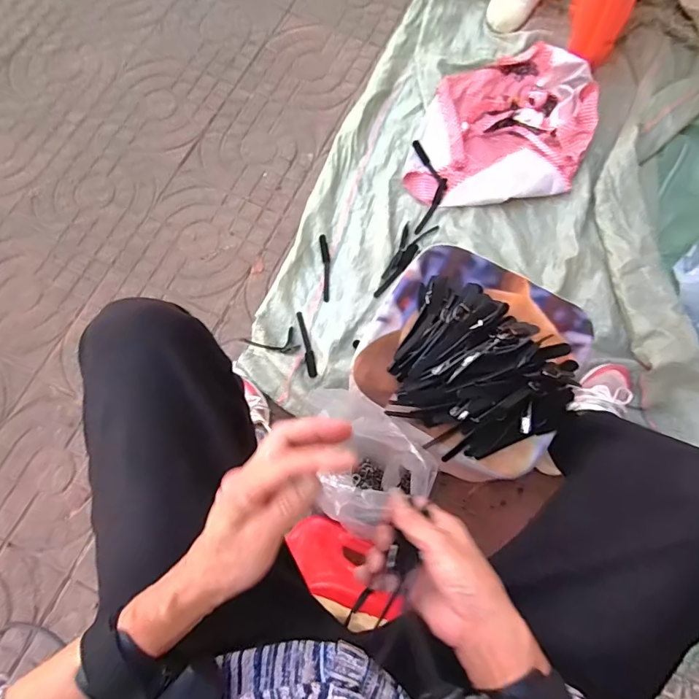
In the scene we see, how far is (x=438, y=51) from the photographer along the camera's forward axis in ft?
3.55

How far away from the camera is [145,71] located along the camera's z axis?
106.2 cm

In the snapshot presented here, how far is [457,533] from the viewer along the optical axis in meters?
0.36

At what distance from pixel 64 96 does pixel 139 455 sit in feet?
3.58

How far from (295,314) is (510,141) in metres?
0.61

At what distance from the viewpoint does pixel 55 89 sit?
1051 mm

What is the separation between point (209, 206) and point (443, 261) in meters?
0.56

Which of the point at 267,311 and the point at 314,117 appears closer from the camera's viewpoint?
the point at 267,311

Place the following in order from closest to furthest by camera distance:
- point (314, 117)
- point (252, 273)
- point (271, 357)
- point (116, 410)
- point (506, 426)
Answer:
point (116, 410), point (506, 426), point (271, 357), point (252, 273), point (314, 117)

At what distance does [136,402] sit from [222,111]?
0.91 meters

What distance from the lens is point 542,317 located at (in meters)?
0.60

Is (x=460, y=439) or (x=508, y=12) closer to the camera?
(x=460, y=439)

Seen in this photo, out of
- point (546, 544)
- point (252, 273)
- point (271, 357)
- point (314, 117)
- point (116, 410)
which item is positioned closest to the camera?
point (116, 410)

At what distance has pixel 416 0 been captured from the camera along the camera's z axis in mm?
1125

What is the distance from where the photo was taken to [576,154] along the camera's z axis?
0.96 m

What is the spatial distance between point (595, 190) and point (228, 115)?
81.8 centimetres

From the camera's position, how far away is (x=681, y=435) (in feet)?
2.60

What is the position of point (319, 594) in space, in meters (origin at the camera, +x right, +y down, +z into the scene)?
(-0.033, 0.274, 0.504)

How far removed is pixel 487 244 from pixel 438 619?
746 mm

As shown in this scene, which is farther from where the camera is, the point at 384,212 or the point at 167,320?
the point at 384,212

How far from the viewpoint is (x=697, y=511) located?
14.02 inches

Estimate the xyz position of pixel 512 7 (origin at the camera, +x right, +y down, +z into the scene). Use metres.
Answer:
(0.393, -0.823, 1.085)

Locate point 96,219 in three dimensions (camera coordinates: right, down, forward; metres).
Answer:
(-0.530, -0.273, 0.944)
